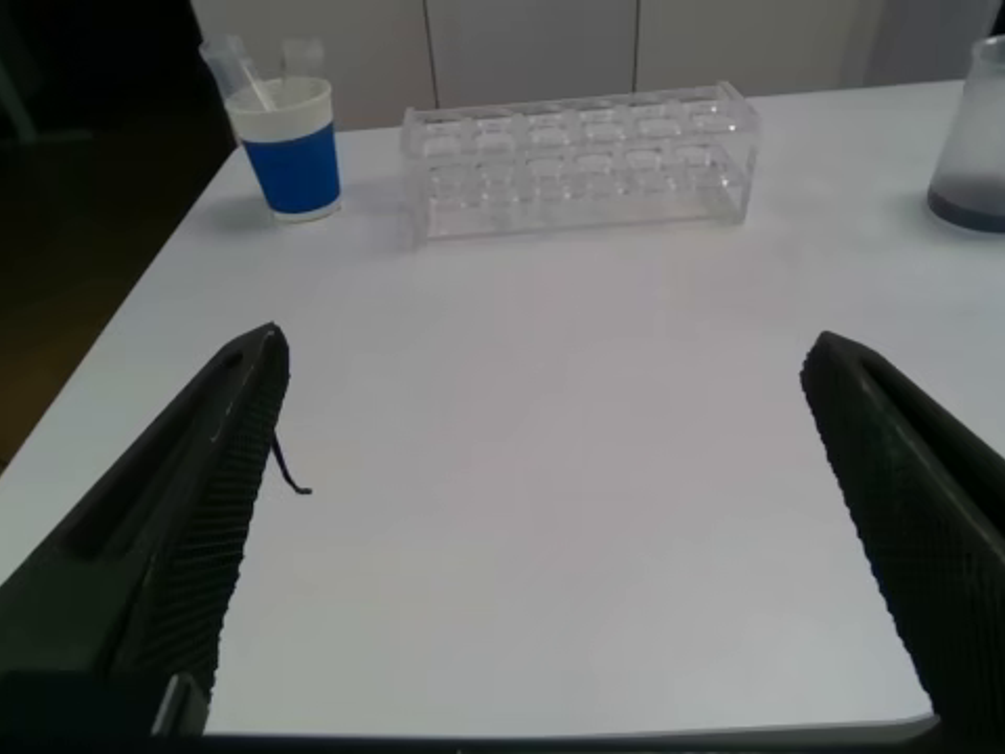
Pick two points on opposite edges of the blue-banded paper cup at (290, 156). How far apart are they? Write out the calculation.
Actual size: about 8.5 cm
Edges: (280, 108), (305, 219)
Apparent size = sqrt((305 - 280)^2 + (219 - 108)^2) = 114 px
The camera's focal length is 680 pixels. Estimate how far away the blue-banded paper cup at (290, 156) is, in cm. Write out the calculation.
Depth = focal length * actual size / apparent size = 680 * 8.5 / 114 = 50.7 cm
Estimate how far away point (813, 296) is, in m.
0.41
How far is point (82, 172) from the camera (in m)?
2.77
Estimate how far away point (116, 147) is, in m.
2.95
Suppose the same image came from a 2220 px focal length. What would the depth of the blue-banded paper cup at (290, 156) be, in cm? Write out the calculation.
Depth = focal length * actual size / apparent size = 2220 * 8.5 / 114 = 165.5 cm
